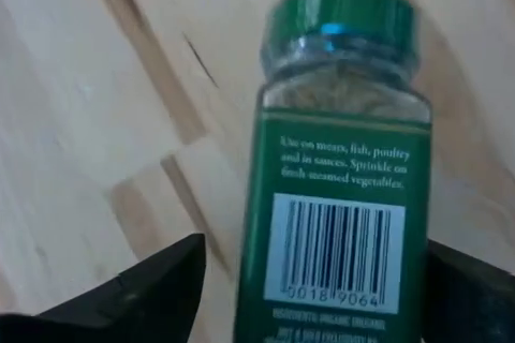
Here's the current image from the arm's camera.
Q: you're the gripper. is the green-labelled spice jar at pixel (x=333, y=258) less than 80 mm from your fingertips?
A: yes
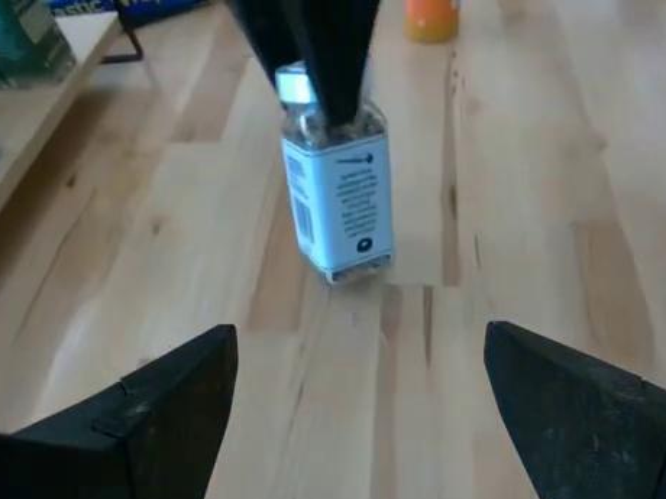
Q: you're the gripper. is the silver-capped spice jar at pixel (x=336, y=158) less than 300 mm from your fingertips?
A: yes
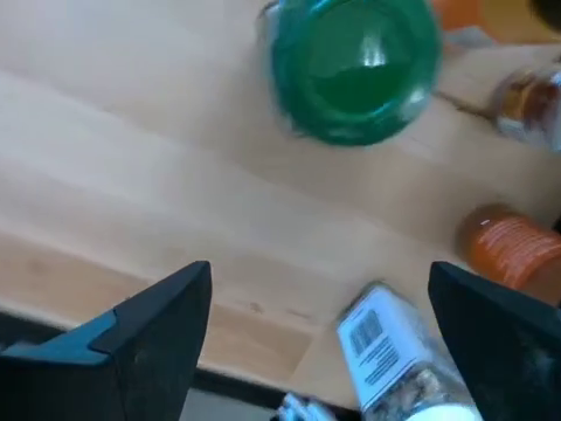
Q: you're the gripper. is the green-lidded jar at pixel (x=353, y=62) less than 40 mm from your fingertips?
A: no
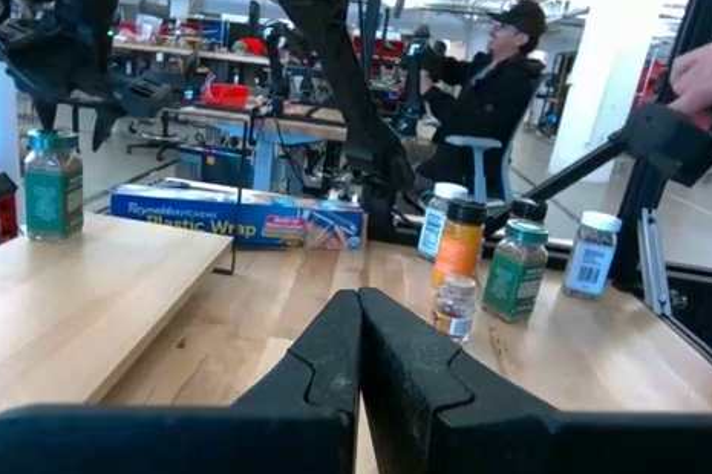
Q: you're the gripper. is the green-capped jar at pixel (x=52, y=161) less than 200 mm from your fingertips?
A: no
